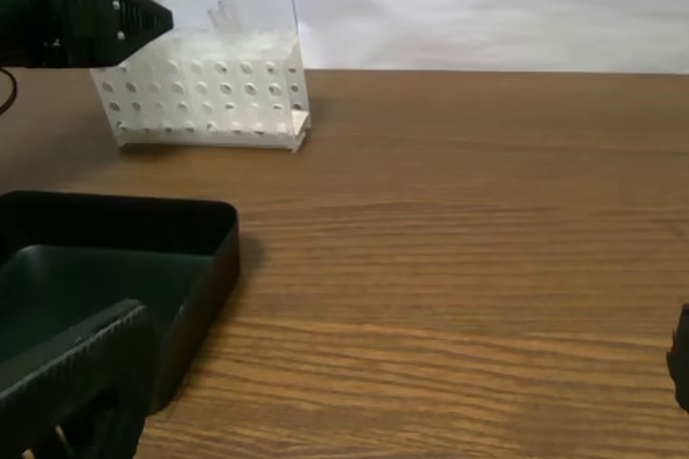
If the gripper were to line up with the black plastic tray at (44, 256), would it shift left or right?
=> Left.
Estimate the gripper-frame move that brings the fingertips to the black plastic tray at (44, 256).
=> 26.0 centimetres to the left, 15.3 centimetres down, 21.8 centimetres forward.
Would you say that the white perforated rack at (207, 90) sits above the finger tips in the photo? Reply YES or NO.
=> YES.
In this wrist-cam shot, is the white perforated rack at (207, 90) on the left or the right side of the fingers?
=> Left.
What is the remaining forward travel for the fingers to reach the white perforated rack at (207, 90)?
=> 36.5 centimetres.
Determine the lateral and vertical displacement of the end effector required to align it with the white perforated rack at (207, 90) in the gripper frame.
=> 18.6 centimetres to the left, 8.4 centimetres down.
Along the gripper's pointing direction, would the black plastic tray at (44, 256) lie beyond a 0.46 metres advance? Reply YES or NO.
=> NO.
